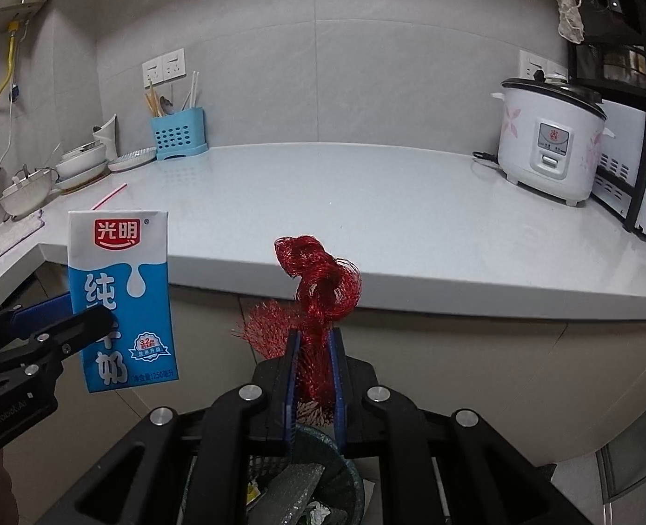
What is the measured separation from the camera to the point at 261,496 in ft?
1.399

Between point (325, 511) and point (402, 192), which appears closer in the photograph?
point (402, 192)

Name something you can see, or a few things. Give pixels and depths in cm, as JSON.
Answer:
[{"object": "pale counter", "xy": [356, 207], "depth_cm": 34.0}, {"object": "white rice cooker", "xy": [547, 146], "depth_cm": 35.2}, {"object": "grey bubble-wrap pouch", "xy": [282, 500], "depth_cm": 38.7}, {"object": "blue utensil holder", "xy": [180, 135], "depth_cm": 65.8}, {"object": "pink straw", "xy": [110, 195], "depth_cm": 47.7}]

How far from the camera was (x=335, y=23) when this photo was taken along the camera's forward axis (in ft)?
1.683

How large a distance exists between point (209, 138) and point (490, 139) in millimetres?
772

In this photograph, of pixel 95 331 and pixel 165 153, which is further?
pixel 165 153

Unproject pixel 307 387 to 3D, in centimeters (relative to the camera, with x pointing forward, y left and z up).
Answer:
(11.5, 0.6, -5.4)

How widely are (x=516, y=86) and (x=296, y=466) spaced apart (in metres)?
0.844

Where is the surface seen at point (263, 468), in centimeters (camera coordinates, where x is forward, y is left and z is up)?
(47.3, 12.0, -42.8)

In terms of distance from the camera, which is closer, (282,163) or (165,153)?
(282,163)

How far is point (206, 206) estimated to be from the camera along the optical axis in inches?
14.34

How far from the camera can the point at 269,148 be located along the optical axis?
656mm

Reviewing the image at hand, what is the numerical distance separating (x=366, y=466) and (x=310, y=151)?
2.454 ft

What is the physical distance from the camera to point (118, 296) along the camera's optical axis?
5.14 inches

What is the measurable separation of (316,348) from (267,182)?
0.364 m

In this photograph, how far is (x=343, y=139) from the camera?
0.684m

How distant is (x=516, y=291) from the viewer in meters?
0.213

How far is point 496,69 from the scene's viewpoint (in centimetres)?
49.0
